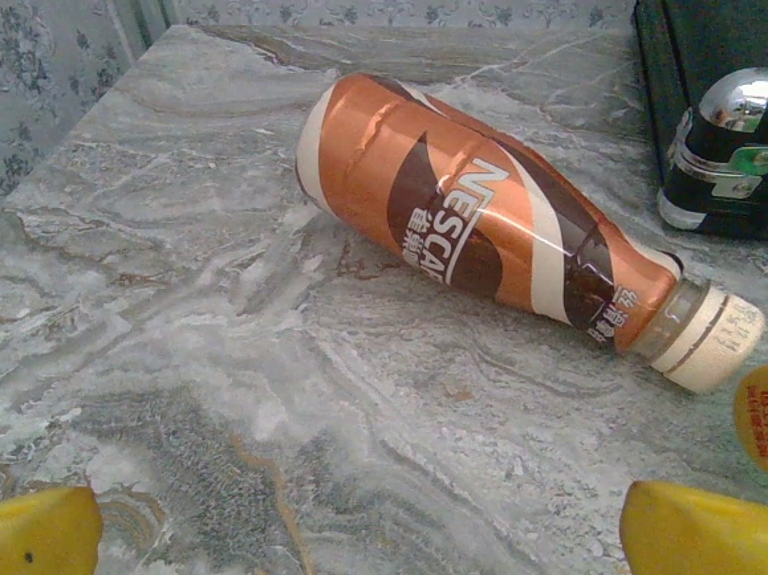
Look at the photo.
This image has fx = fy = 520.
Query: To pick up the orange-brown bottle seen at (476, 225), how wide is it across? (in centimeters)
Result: Looks like 4.6 cm.
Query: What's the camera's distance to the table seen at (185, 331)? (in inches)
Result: Its depth is about 8.1 in.
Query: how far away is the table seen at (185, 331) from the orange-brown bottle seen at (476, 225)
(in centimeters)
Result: About 11.9 cm apart.
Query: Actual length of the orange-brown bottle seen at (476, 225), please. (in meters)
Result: It's about 0.161 m long.
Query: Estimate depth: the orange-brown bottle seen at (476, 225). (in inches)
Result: It's about 6.6 in away.
